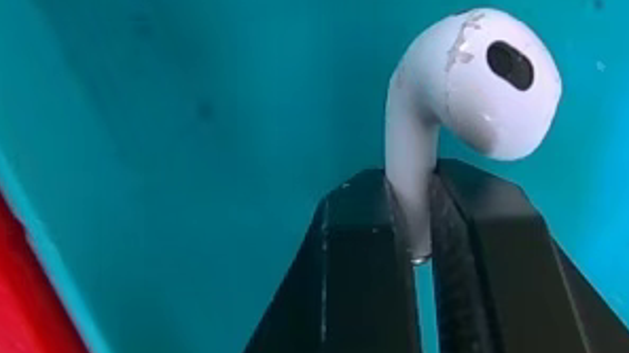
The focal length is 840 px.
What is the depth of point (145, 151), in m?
0.134
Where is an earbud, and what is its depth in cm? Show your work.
Location: (479, 75)
Opposite edges: (389, 181), (533, 35)
Size in pixels = √((533 - 389)² + (181 - 35)²) = 205 px
Physical size ≈ 2.3 cm
Distance from the camera = focal length × physical size / size in pixels = 840 × 2.3 / 205 = 9.4 cm
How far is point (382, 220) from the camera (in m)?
0.080
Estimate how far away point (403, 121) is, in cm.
9.1
